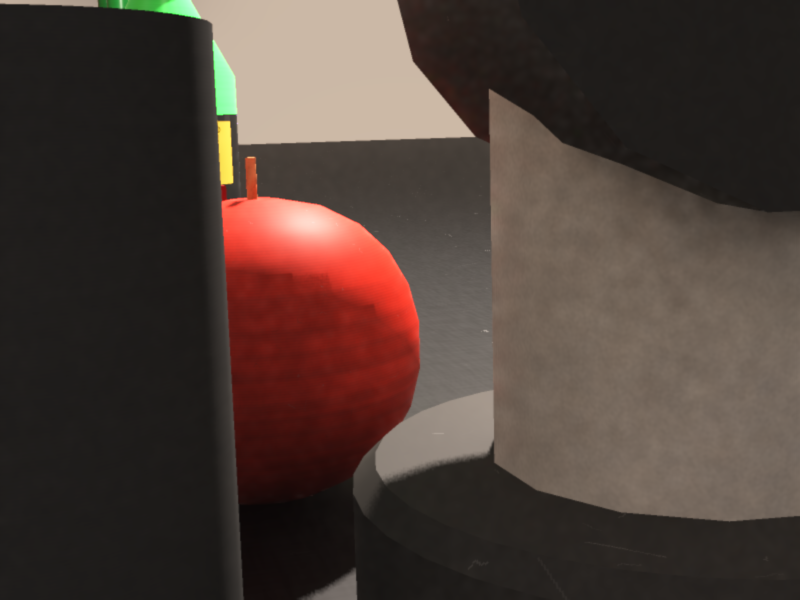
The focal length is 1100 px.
- distance from camera to the spot at pixel x=580, y=522: 6.3 inches
- closer to viewer the spot at pixel x=261, y=188 vs the spot at pixel x=361, y=420: The spot at pixel x=361, y=420
- the spot at pixel x=261, y=188 → the spot at pixel x=361, y=420 length: 53.2 inches
- the spot at pixel x=641, y=270-to-spot at pixel x=247, y=269 depth gap: 3.3 inches
- distance camera to the spot at pixel x=113, y=576: 5.8 inches
- range the spot at pixel x=247, y=269 to the spot at pixel x=113, y=576: 4.1 inches
